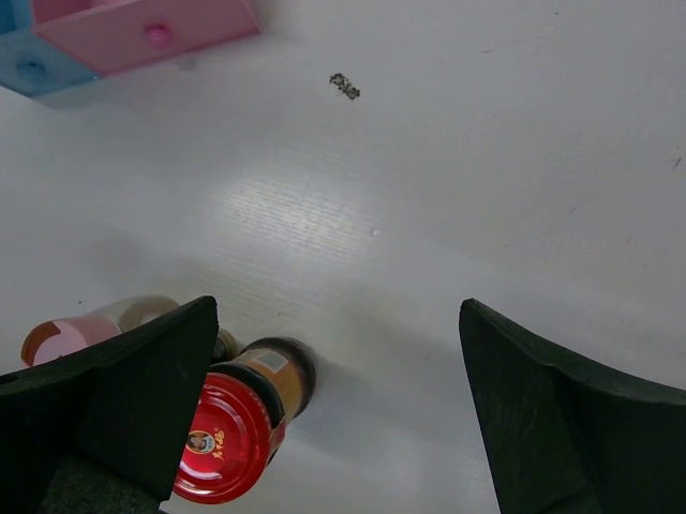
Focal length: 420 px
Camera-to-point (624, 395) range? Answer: 6.6 centimeters.
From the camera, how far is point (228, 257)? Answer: 35.1 centimeters.
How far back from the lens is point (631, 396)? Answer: 6.4 centimeters.
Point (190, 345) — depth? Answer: 12.5 centimeters.
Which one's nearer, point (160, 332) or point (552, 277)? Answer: Point (160, 332).
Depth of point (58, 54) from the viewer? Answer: 32.5 centimeters.
